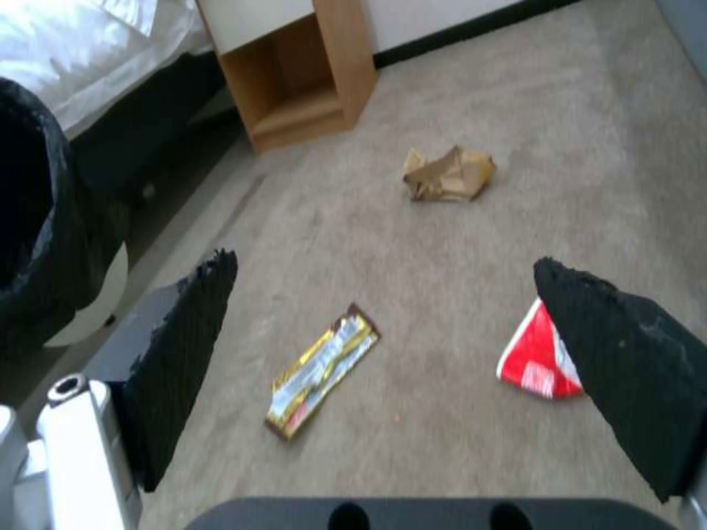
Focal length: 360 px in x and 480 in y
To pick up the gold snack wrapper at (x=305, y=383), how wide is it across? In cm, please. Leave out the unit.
6.7

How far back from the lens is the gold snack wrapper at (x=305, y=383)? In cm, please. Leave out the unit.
54.0

